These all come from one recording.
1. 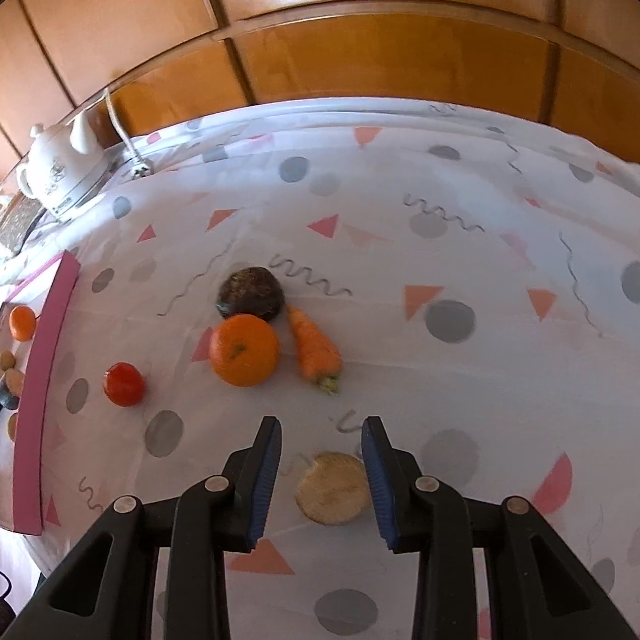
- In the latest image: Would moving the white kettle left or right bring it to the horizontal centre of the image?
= right
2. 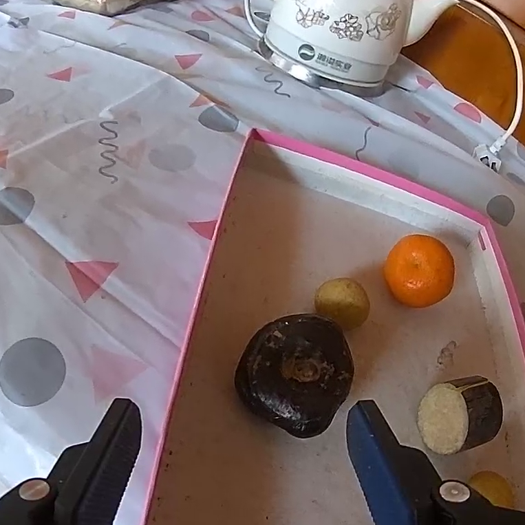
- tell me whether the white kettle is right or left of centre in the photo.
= right
